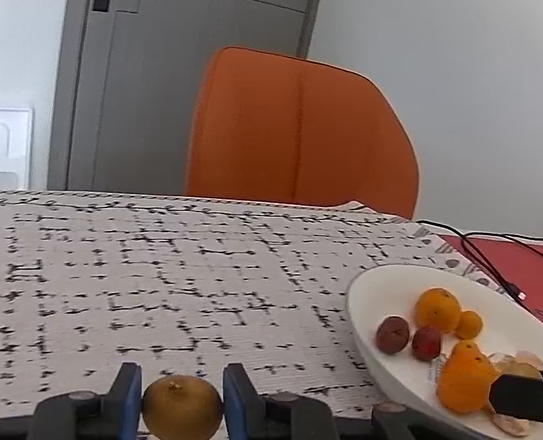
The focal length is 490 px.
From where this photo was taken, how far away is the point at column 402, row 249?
Maybe 521 millimeters.
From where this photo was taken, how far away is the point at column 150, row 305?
Maybe 313 millimeters.
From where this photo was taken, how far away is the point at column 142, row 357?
Maybe 264 millimeters.
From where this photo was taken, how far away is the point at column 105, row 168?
Maybe 1642 millimeters.
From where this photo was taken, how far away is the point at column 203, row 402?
Maybe 121 millimeters.
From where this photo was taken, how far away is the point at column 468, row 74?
Maybe 1139 millimeters.
